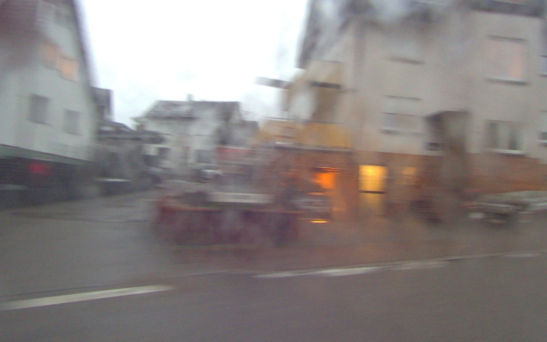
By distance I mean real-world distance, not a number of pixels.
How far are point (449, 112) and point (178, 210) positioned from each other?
1156 centimetres

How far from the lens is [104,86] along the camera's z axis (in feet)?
158

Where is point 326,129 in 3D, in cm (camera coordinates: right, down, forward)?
(207, -157, 1419)

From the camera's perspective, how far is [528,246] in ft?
26.4

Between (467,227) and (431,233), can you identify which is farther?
(467,227)

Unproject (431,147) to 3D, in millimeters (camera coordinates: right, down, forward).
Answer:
(6410, -938, 14989)

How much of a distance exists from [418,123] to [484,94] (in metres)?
2.41

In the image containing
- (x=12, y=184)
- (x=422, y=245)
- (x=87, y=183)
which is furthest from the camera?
(x=87, y=183)

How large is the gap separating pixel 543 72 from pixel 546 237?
991cm

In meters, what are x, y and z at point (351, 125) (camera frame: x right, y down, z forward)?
(3.05, -1.71, 14.33)

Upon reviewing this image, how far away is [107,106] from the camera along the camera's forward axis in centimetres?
4963

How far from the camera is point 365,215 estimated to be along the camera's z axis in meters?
14.2

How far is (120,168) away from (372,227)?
14.5m

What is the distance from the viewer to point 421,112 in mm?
14972

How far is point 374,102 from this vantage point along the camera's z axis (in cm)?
1460

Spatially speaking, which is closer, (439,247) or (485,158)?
(439,247)

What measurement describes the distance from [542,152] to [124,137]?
20.0 meters

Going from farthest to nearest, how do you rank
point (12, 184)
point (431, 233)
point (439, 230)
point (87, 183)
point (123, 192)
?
point (123, 192) > point (87, 183) > point (12, 184) > point (439, 230) > point (431, 233)

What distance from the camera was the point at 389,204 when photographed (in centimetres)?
1433

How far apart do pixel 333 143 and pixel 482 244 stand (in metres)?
6.90

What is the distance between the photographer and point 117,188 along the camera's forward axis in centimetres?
1590

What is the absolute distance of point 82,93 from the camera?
17774mm

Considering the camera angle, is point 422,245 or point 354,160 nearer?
point 422,245
